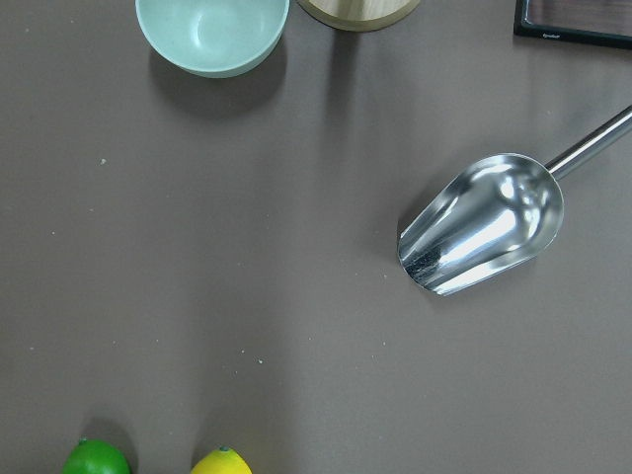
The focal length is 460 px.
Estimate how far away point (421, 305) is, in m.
0.435
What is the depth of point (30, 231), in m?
0.445
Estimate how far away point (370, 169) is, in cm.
44.4
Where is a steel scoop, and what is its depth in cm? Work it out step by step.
Position in the image: (484, 221)
Edge pixels: (502, 154), (545, 248)
Apparent size = √((545 − 502)² + (248 − 154)²) = 103 px
Real size ≈ 9.2 cm
Distance = focal length × real size ÷ apparent size = 460 × 9.2 ÷ 103 = 41.1 cm
